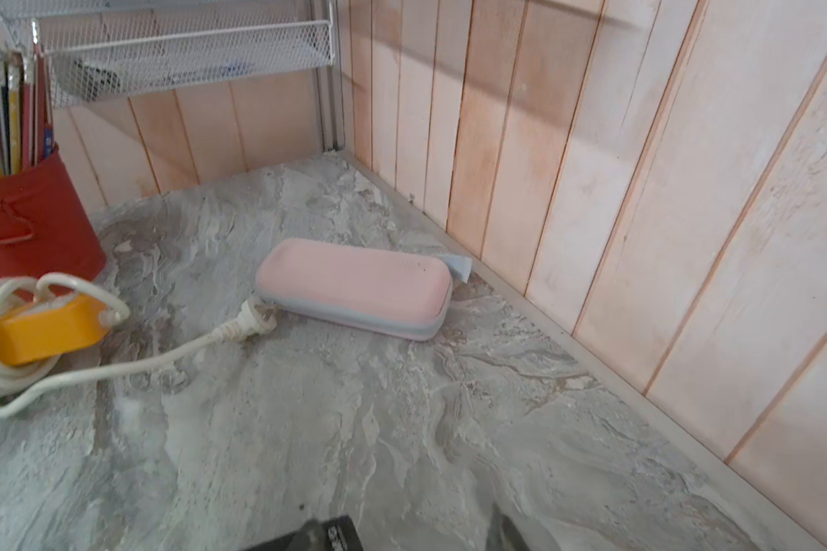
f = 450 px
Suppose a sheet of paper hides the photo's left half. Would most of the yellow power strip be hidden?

yes

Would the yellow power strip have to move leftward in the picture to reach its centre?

no

